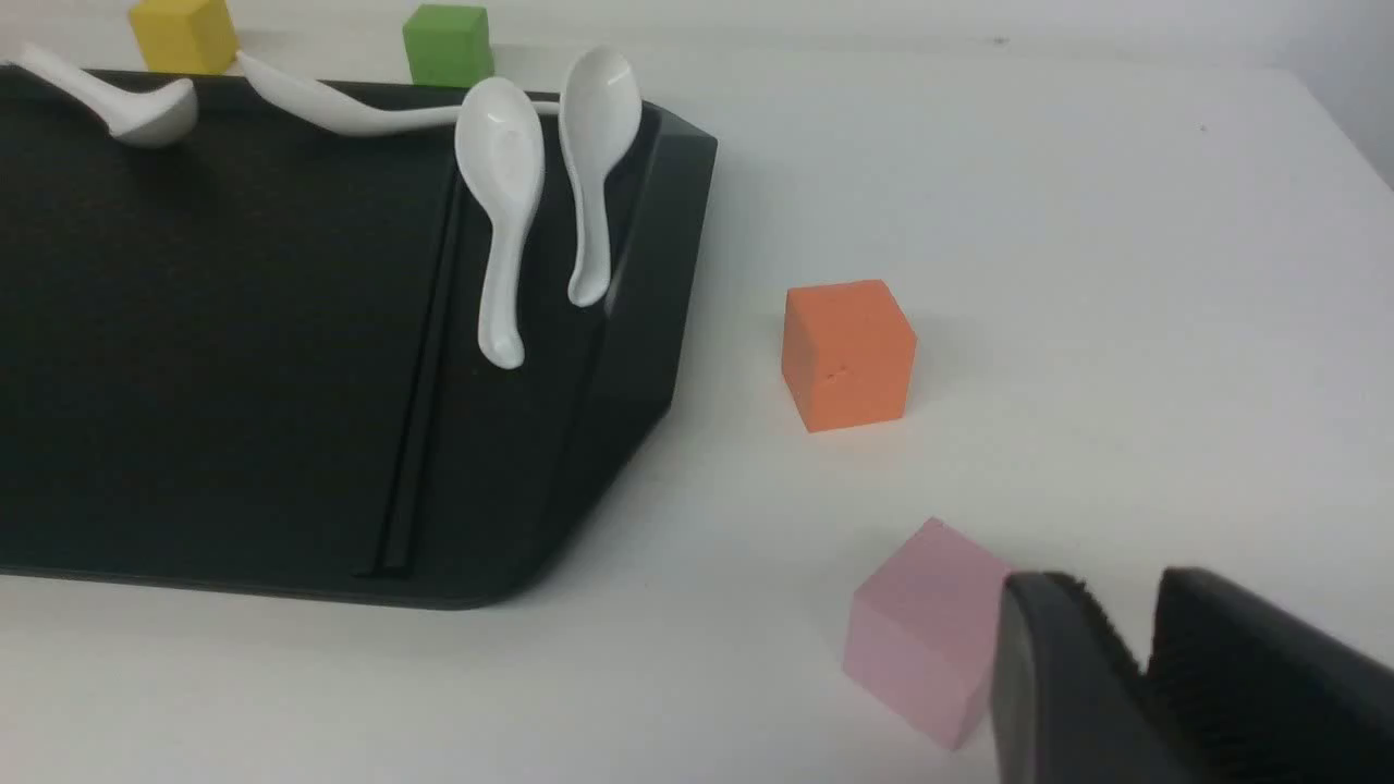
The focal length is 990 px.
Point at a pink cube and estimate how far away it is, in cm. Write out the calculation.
Pixel: (925, 631)
Opposite edges: (886, 704), (985, 550)
Span in pixels = √((985 − 886)² + (704 − 550)²) = 183 px
True span ≈ 4.8 cm
Distance = focal length × true span ÷ span in pixels = 990 × 4.8 ÷ 183 = 26.0 cm
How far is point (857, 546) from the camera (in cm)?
30.3
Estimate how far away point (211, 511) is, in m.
0.302
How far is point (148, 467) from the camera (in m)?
0.314
